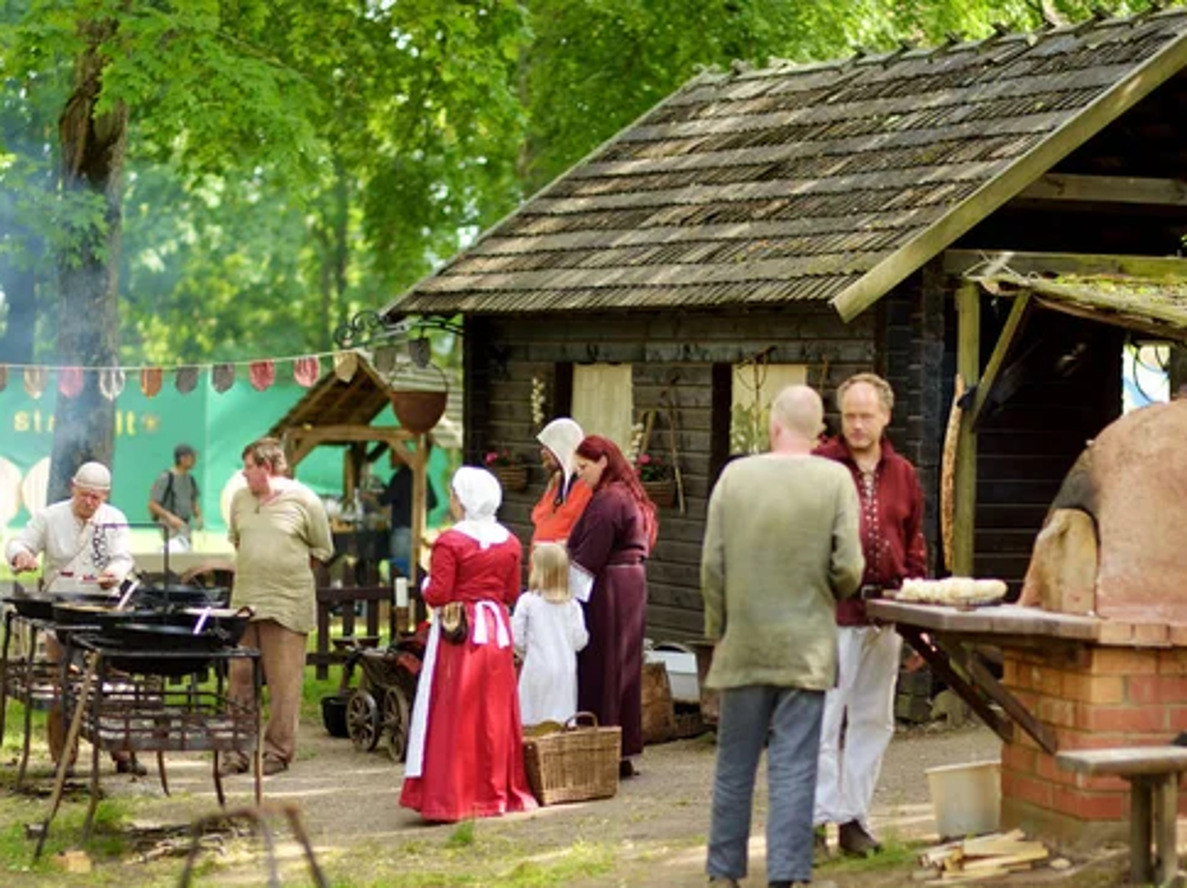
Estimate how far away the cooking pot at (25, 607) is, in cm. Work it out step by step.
Edges: (3, 602), (53, 611)
True size ~ 27.0 cm
Apparent size = sqrt((53 - 3)**2 + (611 - 602)**2) = 51 px
Focal length ~ 2420 px
Distance from the camera = focal length * true size / apparent size = 2420 * 27.0 / 51 = 1281.2 cm
